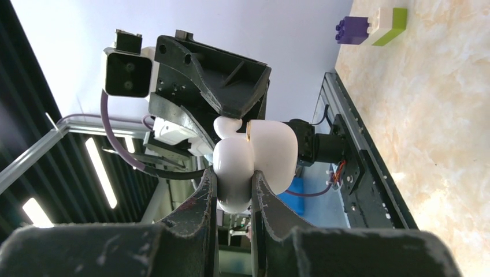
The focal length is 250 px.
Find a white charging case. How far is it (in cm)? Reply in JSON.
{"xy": [266, 156], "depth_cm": 13.2}
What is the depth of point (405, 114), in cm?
34.1
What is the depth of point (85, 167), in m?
3.01
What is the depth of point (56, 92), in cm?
88.2
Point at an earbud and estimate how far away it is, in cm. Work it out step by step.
Location: (226, 125)
Edges: (213, 164), (295, 166)
Apparent span = sqrt((295 - 213)^2 + (166 - 164)^2) = 82 px
Physical span: about 4.4 cm
Distance from the camera = focal length * physical span / apparent span = 250 * 4.4 / 82 = 13.4 cm
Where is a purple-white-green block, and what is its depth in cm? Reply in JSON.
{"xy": [372, 26], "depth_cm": 37.2}
